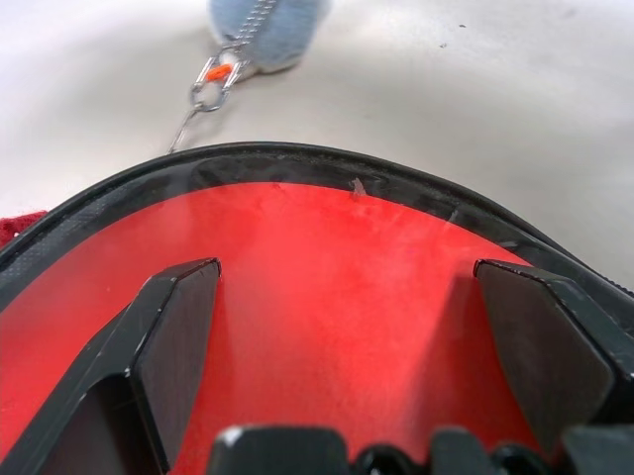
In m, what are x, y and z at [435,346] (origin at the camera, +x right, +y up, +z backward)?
(0.030, -0.027, -0.098)

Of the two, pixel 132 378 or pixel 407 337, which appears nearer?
pixel 132 378

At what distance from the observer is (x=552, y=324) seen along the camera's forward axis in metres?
0.071

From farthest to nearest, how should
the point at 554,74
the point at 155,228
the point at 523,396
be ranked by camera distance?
the point at 554,74 > the point at 155,228 > the point at 523,396

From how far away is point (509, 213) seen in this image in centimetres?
11.6

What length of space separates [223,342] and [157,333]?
36mm

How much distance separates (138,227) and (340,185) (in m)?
0.063

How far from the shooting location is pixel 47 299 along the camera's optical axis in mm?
104

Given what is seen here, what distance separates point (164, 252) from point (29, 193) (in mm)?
78

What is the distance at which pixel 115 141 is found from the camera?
0.162 metres

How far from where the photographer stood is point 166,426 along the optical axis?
0.066 meters

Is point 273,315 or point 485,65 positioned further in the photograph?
point 485,65

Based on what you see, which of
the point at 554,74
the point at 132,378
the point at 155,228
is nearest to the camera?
the point at 132,378

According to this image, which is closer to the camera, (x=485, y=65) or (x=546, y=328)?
(x=546, y=328)

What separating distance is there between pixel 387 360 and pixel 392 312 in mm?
13

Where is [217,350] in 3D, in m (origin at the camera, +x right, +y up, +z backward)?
(-0.025, -0.028, -0.098)

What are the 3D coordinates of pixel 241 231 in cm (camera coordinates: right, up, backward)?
(-2.3, 0.2, -11.7)

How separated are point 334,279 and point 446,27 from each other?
0.175 metres

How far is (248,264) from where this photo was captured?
0.365ft

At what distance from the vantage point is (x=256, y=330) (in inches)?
3.99

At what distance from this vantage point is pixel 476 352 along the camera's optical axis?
3.79 inches

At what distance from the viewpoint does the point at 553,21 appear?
0.687 feet

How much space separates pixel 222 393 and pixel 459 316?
0.063 metres
